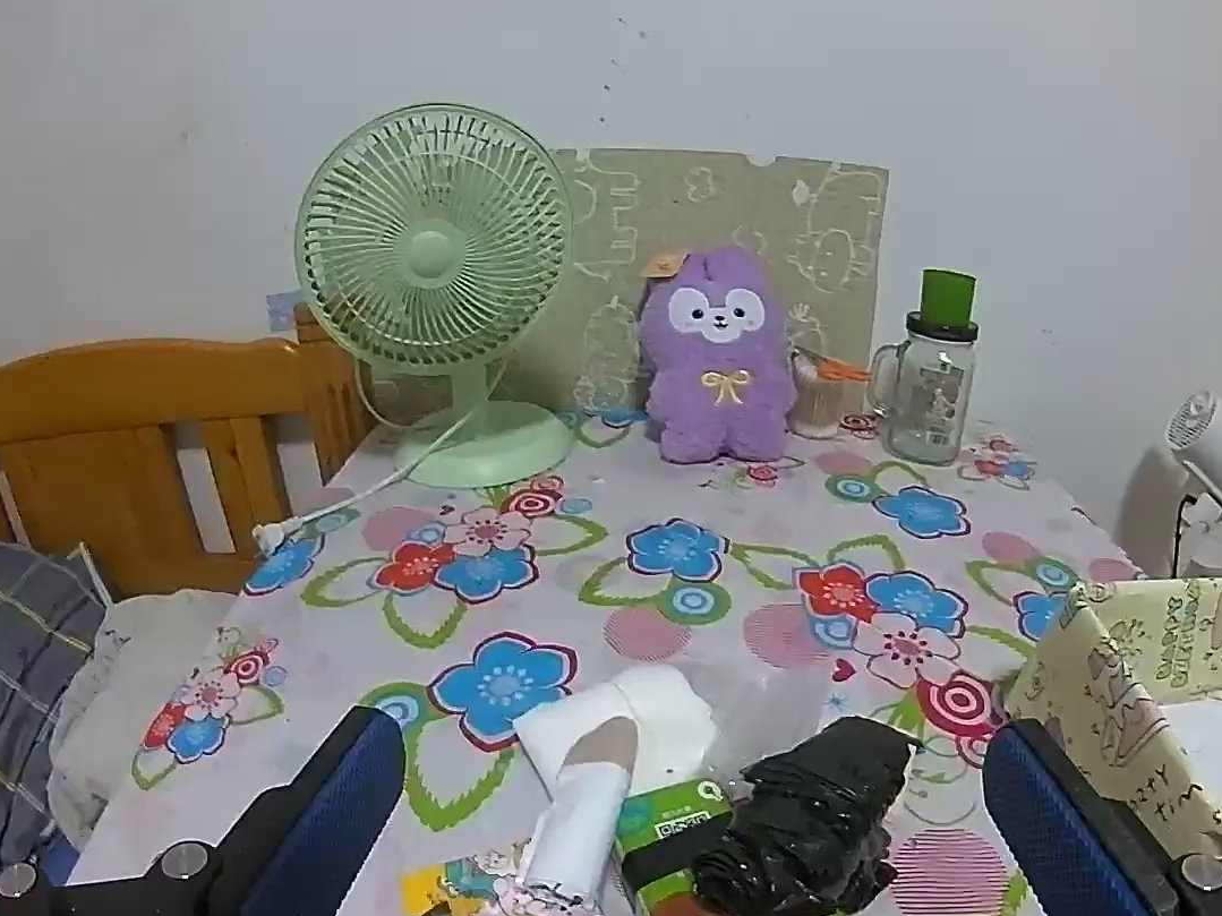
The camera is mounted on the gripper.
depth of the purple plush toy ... 63.8 cm
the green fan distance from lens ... 44.8 cm
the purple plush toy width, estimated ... 13.2 cm
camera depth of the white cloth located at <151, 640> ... 49.9 cm
